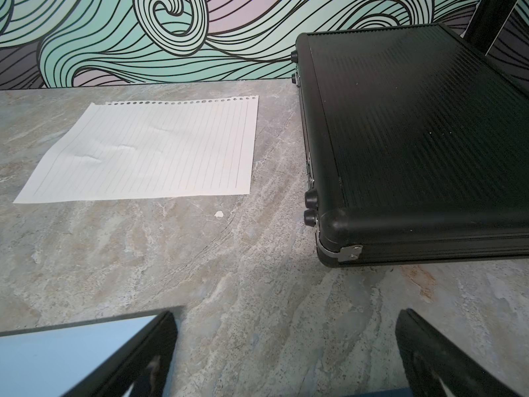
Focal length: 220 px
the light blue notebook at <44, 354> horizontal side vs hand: left
